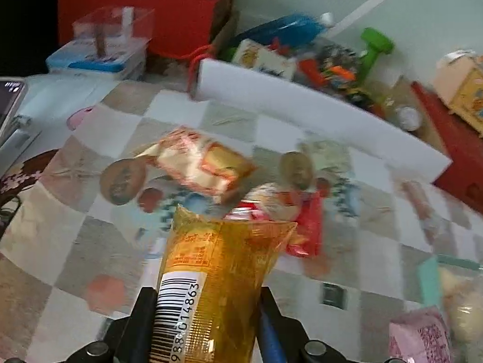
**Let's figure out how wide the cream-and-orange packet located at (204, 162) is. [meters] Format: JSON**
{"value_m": 0.046}

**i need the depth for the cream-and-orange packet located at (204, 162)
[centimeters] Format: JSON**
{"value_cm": 22.2}

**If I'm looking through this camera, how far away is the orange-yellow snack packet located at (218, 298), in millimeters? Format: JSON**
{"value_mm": 100}

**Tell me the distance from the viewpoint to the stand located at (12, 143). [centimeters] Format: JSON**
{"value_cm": 25.3}

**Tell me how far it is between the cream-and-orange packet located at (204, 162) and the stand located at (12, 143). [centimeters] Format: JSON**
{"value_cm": 21.3}

